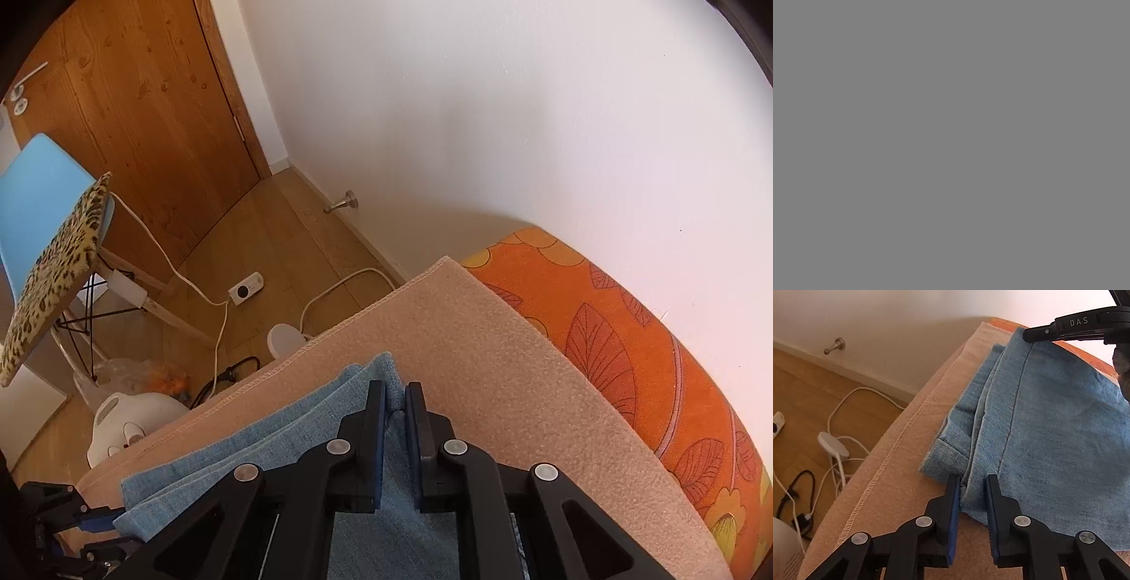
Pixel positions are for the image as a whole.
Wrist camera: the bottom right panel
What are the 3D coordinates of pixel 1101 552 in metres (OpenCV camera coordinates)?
(0.050, 0.041, 0.050)

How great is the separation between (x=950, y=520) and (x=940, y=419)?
0.096 metres

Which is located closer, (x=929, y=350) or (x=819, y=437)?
(x=819, y=437)

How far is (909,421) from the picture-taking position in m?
0.159

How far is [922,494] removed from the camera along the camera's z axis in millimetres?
123

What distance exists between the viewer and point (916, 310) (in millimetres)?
441

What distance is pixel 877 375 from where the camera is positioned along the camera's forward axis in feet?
2.139

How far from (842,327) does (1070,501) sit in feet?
2.360

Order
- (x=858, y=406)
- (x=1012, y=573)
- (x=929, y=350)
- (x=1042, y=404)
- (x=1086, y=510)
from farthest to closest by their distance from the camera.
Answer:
(x=858, y=406)
(x=929, y=350)
(x=1042, y=404)
(x=1086, y=510)
(x=1012, y=573)

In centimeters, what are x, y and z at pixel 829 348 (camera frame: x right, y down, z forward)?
(-41.5, -27.8, 57.6)

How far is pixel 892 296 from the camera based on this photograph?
0.429m

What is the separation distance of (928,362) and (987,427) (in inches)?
17.64

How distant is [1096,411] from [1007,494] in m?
0.154

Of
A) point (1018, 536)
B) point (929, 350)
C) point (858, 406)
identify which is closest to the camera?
point (1018, 536)

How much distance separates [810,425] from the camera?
1.768 feet

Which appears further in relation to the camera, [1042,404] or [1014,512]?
[1042,404]

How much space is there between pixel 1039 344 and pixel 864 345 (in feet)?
1.786

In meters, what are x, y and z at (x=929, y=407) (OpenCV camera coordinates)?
(-0.019, -0.023, 0.171)

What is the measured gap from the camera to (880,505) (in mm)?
115

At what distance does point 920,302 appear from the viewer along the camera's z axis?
0.422 metres

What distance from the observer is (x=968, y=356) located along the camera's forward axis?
232 millimetres

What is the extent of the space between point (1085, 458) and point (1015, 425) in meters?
0.068

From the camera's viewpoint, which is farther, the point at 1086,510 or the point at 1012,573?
the point at 1086,510
